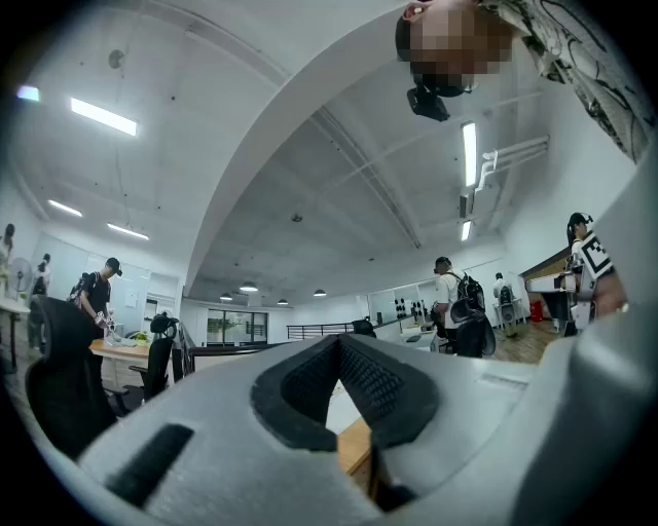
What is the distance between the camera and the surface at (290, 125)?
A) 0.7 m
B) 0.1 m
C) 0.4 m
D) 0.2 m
A)
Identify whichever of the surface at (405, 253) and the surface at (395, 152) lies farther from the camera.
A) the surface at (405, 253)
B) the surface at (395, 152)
A)
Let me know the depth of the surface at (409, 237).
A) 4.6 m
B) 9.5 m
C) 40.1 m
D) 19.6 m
A)
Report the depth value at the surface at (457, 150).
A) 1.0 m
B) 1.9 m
B)
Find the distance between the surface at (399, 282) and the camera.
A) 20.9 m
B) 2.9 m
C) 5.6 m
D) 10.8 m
C)
